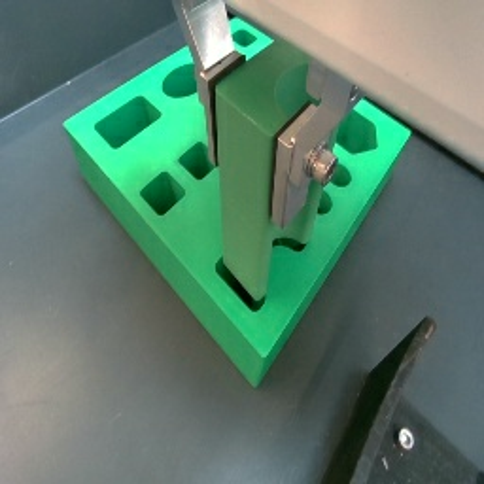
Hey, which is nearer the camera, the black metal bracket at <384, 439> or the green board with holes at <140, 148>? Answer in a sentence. The nearer to the camera, of the black metal bracket at <384, 439> and the green board with holes at <140, 148>, is the black metal bracket.
